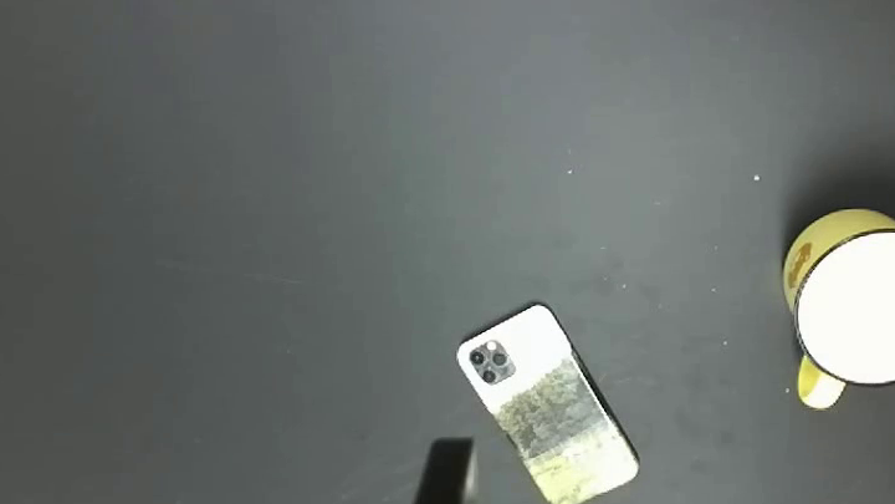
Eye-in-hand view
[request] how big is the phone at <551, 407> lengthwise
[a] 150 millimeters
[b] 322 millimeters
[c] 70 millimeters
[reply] [a]
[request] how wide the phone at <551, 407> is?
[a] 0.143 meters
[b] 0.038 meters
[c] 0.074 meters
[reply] [c]
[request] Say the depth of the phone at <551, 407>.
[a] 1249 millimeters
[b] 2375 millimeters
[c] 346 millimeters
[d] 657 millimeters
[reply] [d]
